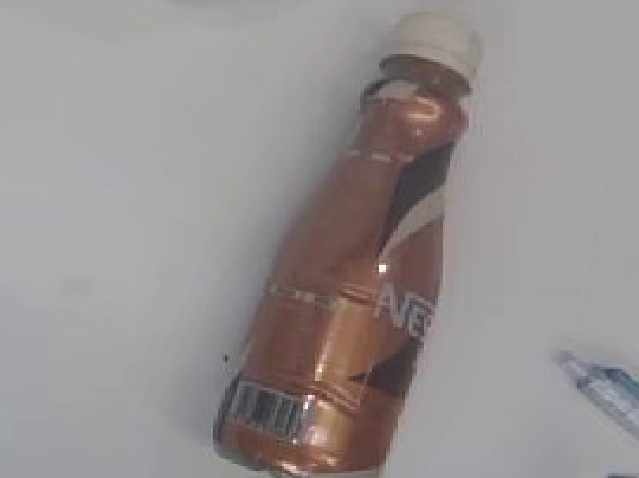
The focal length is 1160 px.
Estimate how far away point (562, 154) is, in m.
0.437
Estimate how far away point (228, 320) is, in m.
0.415
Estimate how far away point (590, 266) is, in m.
0.434
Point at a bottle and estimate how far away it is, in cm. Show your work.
Location: (311, 408)
Opposite edges: (293, 223), (438, 274)
Span in the image = sqrt((438 - 293)^2 + (274 - 223)^2) = 154 px
Physical span: about 5.1 cm
Distance = focal length * physical span / span in the image = 1160 * 5.1 / 154 = 38.4 cm
